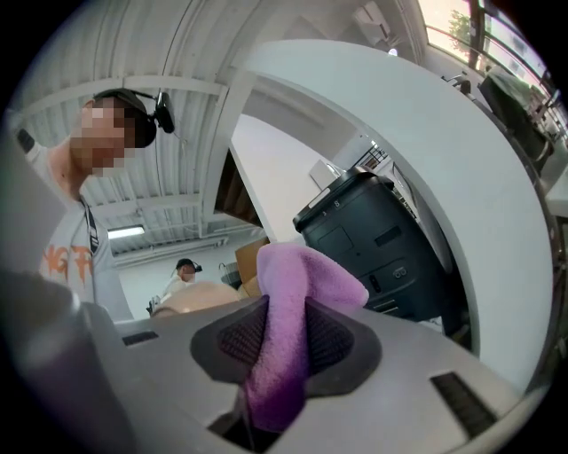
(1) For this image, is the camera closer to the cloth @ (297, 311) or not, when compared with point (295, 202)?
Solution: yes
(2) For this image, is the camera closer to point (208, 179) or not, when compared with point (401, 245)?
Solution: no
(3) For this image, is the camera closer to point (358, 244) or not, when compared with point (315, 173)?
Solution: yes
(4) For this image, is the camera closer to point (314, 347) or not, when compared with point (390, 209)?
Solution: yes
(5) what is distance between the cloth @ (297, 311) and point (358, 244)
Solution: Straight line: 54.8 cm.
